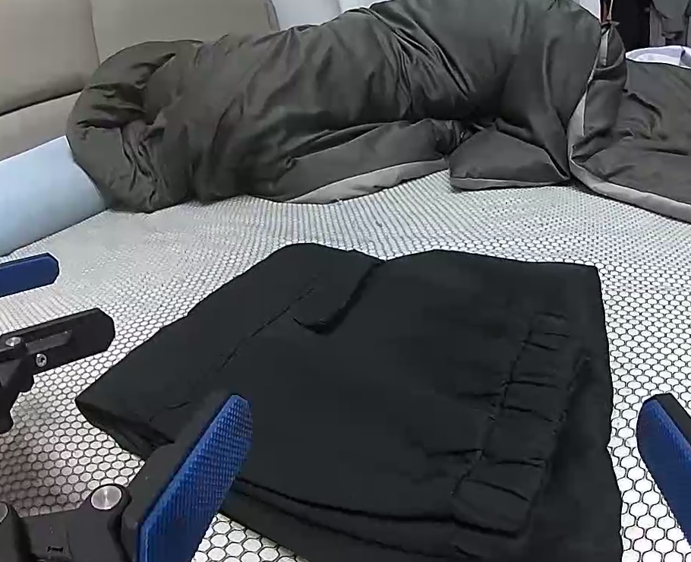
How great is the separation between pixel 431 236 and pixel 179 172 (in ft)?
1.60

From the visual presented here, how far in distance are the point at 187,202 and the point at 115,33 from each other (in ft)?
2.90

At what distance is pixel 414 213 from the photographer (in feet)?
2.02

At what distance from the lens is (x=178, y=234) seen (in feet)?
2.10

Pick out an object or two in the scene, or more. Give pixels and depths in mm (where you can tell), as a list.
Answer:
- bunched dark olive duvet (346,101): 746 mm
- light blue bolster (14,200)

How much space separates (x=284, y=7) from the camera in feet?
6.53

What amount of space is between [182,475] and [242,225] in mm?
581

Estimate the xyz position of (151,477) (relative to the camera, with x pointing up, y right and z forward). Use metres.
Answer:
(-0.039, -0.040, 0.080)

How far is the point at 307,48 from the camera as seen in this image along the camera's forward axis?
739mm

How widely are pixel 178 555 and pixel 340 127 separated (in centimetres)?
75.5

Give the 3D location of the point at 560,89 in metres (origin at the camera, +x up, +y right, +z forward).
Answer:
(0.320, 0.346, 0.650)

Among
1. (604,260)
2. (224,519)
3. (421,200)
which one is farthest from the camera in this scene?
(421,200)

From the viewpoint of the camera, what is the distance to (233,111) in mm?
723

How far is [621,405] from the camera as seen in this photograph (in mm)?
239

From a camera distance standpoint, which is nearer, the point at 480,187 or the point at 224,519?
the point at 224,519

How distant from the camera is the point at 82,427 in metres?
0.28

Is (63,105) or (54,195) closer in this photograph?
(54,195)

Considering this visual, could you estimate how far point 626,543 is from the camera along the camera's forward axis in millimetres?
160
